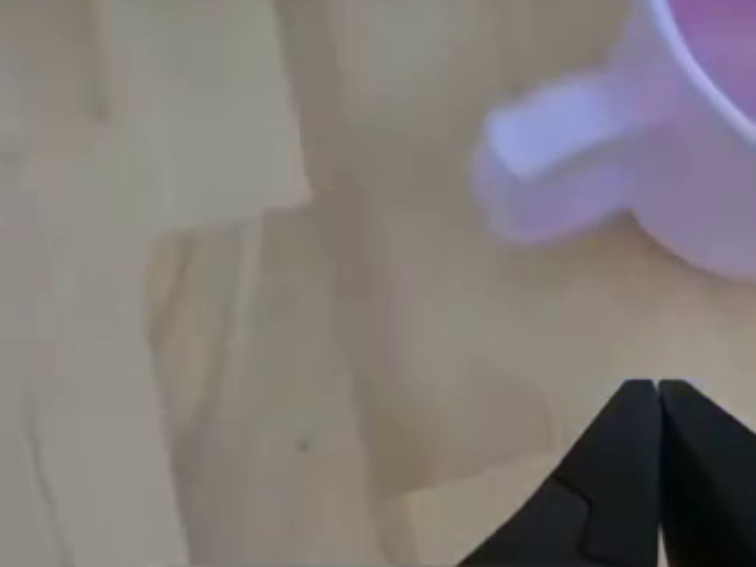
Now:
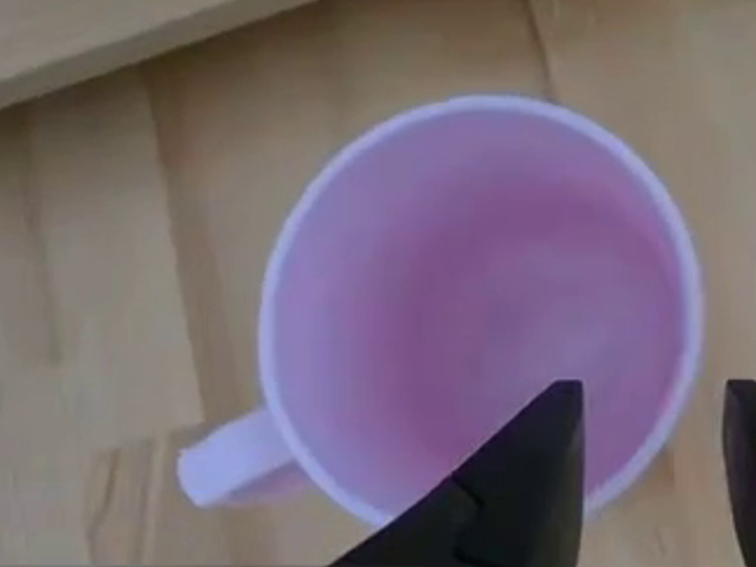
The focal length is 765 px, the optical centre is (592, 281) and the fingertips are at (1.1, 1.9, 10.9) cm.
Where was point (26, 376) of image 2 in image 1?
[62, 138]
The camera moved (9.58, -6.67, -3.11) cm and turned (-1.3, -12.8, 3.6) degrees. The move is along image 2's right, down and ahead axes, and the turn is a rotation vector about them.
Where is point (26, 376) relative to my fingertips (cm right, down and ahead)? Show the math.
Same point in image 1: (62, 138)
Lens distortion: small
With the camera's turn undone = (62, 138) rotated by (1.3, 12.8, -3.6) degrees = (276, 162)
Disparity in x = 276 − 26 = 250 px
Pixels from centre = 276 − 592 = -316 px
Depth = (focal length × move right − pixels from centre × move ahead) / disparity = (765 × 9.58 − (-316) × (-3.11)) / 250 = (7328.7 − 982.76) / 250 = 6345.94 / 250 = 25.4 cm
Right of the camera ≈ -19.0 cm
Down from the camera ≈ 3.2 cm
Offset = (right, down, depth) − fingertips = (-19.0, 3.2, 25.4) − (1.1, 1.9, 10.9) = (-20.1, 1.3, 14.5) cm
Between the fingers? no
